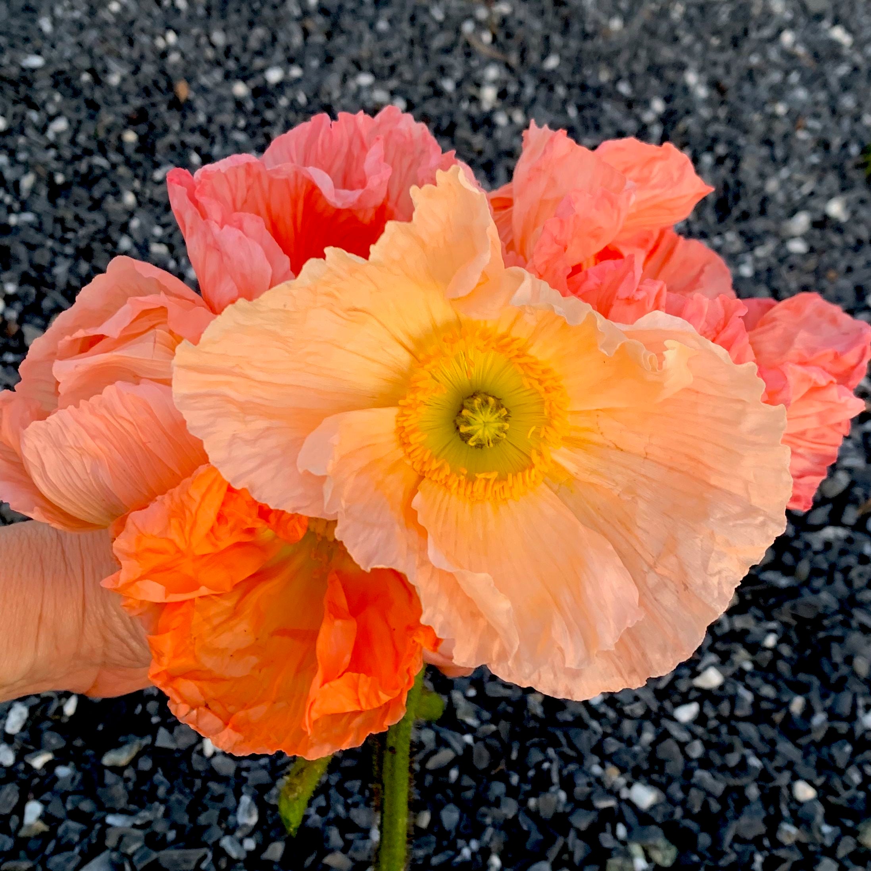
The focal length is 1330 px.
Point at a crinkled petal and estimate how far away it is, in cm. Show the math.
Position in the image: (677, 498)
Edges: (640, 684), (706, 341)
Size in pixels = √((706 - 640)² + (684 - 341)²) = 349 px
Actual size ≈ 7.3 cm
Depth = focal length × actual size / size in pixels = 1330 × 7.3 / 349 = 27.8 cm
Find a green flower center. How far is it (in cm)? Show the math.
Position in the image: (481, 420)
Edges: (480, 447), (483, 392)
Size in pixels = √((483 - 480)² + (447 - 392)²) = 55 px
Actual size ≈ 1.2 cm
Depth = focal length × actual size / size in pixels = 1330 × 1.2 / 55 = 29.0 cm
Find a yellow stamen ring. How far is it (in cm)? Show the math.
Position in the image: (481, 414)
Edges: (461, 328), (502, 497)
Size in pixels = √((502 - 461)² + (497 - 328)²) = 174 px
Actual size ≈ 3.9 cm
Depth = focal length × actual size / size in pixels = 1330 × 3.9 / 174 = 29.8 cm
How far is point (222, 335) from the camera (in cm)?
26.1
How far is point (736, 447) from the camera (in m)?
0.27
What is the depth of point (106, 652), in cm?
40.5
